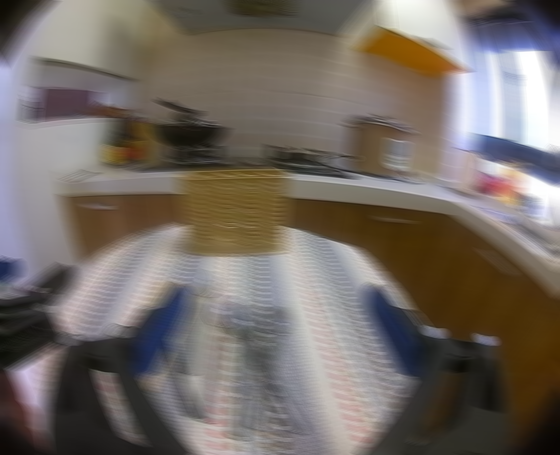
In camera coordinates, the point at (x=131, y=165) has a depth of thirty inches.
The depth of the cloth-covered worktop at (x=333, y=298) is twelve inches.
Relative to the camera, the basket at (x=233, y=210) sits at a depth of fourteen inches.
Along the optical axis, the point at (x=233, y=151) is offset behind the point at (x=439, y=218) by eighteen inches.
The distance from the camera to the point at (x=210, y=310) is ten inches.
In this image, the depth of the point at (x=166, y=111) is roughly thirty-seven inches.
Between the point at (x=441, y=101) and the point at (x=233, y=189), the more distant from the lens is the point at (x=441, y=101).
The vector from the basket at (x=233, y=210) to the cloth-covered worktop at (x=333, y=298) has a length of eight inches.
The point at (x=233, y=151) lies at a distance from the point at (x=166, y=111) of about eighteen inches.
